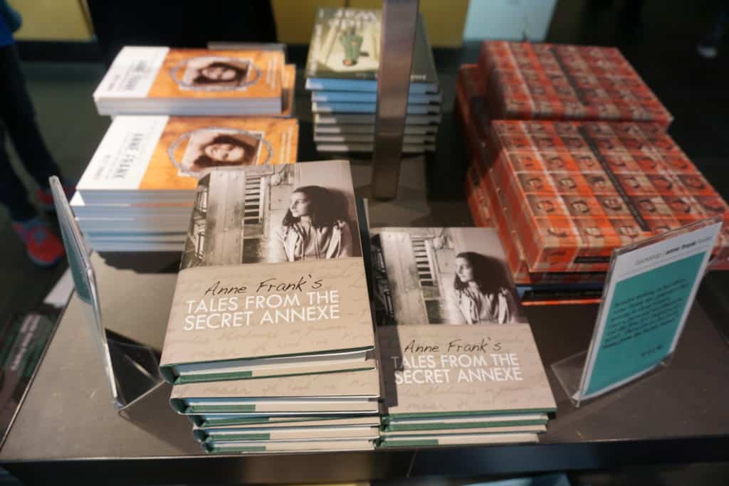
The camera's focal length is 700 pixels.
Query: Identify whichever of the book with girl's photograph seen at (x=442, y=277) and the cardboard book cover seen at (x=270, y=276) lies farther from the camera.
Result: book with girl's photograph
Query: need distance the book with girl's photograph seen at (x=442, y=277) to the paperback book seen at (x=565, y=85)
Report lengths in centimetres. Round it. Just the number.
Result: 29
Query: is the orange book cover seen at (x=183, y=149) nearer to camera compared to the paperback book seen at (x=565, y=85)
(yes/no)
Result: yes
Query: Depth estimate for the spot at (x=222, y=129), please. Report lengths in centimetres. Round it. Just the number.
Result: 65
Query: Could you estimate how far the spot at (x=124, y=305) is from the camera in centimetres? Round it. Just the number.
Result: 59
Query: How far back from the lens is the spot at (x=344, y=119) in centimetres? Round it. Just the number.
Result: 70
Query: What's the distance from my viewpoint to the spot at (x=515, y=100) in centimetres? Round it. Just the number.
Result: 69
